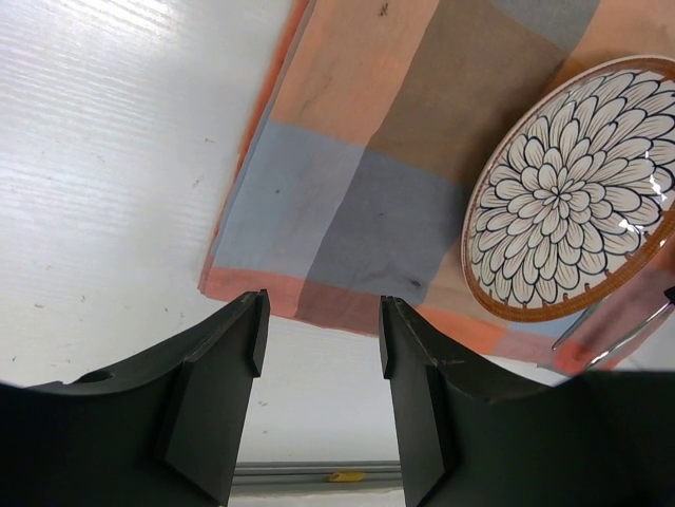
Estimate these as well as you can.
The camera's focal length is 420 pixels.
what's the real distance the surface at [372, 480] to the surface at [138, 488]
19.3 inches
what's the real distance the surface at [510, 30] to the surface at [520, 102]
1.8 inches
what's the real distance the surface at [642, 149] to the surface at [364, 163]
8.9 inches
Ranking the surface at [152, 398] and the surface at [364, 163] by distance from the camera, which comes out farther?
The surface at [364, 163] is deeper.
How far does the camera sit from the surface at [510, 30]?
Roughly 9.6 inches from the viewpoint.
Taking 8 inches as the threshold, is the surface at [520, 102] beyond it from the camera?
yes
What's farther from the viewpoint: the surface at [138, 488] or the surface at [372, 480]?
The surface at [372, 480], by depth.
